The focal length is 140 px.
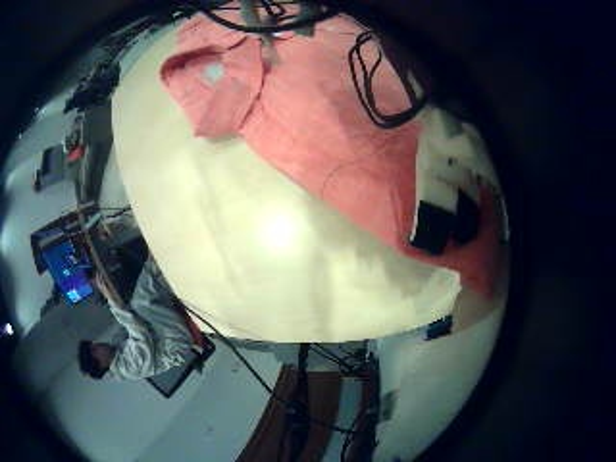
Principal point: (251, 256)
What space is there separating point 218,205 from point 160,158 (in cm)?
12.7

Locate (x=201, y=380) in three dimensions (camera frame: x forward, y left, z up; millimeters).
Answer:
(1528, 699, -1723)

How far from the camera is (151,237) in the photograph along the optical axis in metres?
0.252

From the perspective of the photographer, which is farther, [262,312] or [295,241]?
[262,312]

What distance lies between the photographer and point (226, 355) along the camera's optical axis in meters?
1.736

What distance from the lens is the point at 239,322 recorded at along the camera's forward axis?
0.241 m

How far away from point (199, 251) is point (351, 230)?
0.191 metres

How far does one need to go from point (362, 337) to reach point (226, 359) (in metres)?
2.067

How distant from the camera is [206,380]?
4.912 ft

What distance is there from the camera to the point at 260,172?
124 millimetres

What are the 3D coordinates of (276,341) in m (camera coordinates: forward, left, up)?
(0.226, -0.043, -0.149)

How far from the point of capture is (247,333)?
0.249 metres

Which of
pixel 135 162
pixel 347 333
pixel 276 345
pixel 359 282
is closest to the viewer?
pixel 359 282

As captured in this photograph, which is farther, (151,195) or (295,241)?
(151,195)

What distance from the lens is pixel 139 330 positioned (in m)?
0.659

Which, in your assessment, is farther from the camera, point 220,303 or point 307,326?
point 220,303

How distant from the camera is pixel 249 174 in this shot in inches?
5.08

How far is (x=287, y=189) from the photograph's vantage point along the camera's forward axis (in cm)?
12.2

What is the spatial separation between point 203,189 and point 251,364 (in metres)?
1.880

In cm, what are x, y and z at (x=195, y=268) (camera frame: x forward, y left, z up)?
(22.6, 9.2, -2.0)

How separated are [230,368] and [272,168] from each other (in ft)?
6.858

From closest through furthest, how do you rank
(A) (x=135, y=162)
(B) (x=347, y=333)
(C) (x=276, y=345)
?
(B) (x=347, y=333) < (A) (x=135, y=162) < (C) (x=276, y=345)

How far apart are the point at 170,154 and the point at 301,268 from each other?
0.732ft
